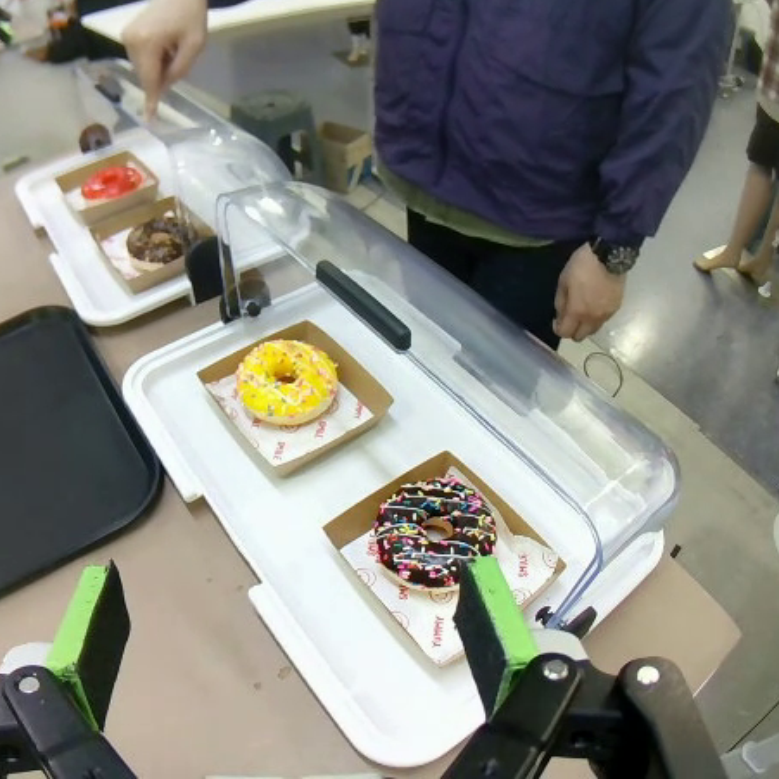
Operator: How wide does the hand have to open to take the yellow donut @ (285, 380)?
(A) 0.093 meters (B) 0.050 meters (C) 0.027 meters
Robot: (A) 0.093 meters
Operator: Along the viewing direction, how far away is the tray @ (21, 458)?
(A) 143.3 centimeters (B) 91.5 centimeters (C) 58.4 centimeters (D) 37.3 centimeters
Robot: (C) 58.4 centimeters
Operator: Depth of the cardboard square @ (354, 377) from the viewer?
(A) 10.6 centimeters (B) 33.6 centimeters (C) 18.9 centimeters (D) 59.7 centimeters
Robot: (D) 59.7 centimeters
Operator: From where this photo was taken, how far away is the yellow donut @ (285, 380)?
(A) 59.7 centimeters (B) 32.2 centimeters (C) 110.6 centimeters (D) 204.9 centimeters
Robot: (A) 59.7 centimeters
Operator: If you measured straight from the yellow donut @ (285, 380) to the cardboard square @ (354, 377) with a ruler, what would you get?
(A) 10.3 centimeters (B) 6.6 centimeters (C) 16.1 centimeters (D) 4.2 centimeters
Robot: (B) 6.6 centimeters
